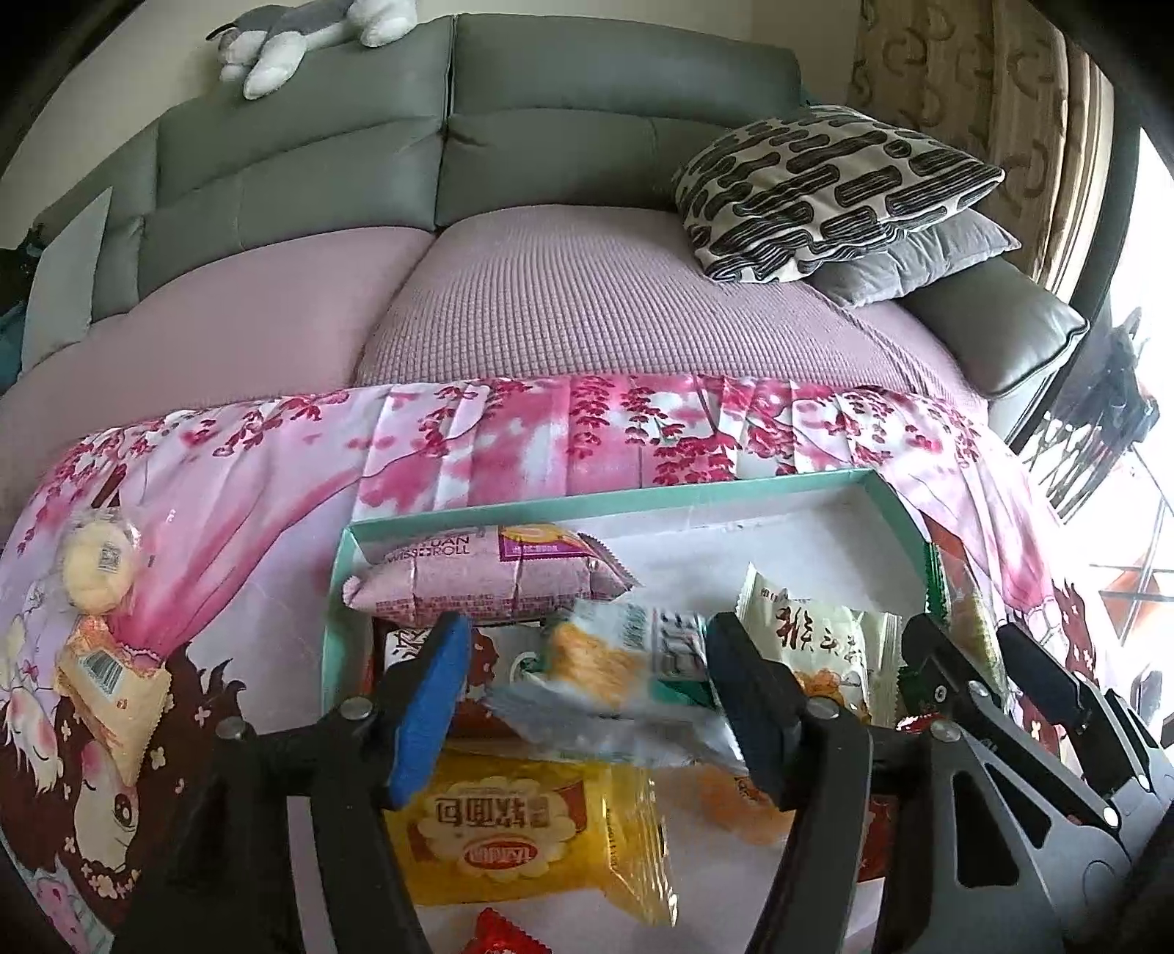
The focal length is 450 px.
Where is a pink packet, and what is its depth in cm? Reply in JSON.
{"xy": [495, 574], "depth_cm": 15.6}
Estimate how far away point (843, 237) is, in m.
0.372
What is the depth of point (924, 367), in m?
0.414
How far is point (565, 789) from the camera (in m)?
0.104
